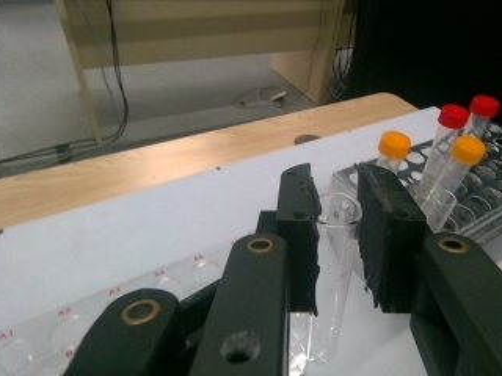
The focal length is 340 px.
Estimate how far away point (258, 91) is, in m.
2.079
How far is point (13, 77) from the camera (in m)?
1.851
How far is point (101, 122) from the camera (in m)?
1.584
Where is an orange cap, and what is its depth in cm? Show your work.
Position in the image: (396, 141)
Endpoints: (380, 140), (408, 149)
Size in pixels = √((408 − 380)² + (149 − 140)²) = 29 px
Physical size ≈ 2.0 cm
Distance = focal length × physical size / size in pixels = 340 × 2.0 / 29 = 23.4 cm
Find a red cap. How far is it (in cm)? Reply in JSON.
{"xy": [452, 116], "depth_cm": 26.1}
